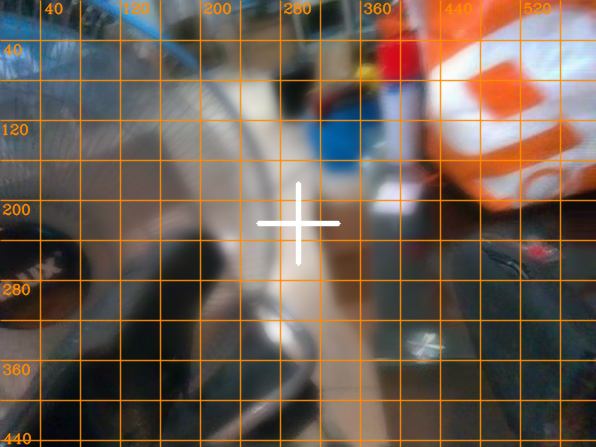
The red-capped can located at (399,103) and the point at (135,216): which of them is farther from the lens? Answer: The red-capped can located at (399,103).
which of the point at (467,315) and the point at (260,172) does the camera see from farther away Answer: The point at (260,172).
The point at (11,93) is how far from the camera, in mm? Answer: Around 244 mm.
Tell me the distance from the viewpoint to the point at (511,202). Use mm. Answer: Around 422 mm.
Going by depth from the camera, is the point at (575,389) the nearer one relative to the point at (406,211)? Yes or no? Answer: Yes.
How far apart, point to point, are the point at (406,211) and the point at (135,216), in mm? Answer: Around 353 mm.
